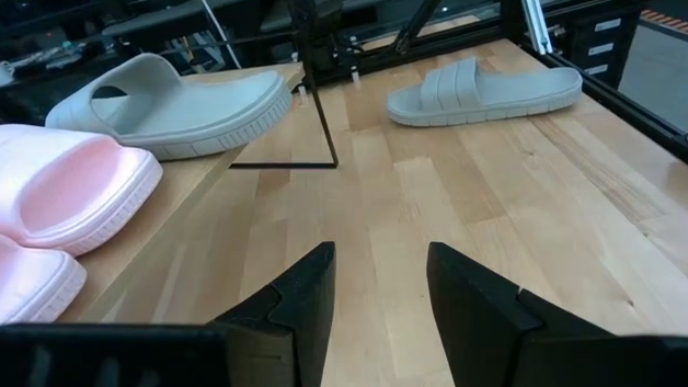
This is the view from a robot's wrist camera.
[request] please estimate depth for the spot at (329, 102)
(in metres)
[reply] Somewhere near 0.65 m.
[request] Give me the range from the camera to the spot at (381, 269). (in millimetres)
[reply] 342 mm or so.
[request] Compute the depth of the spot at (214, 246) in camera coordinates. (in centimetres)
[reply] Around 42 cm.
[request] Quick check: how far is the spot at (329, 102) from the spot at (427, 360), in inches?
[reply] roughly 19 in
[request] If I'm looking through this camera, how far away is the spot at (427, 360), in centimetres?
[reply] The depth is 27 cm.
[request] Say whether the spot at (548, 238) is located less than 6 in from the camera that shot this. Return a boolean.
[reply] False
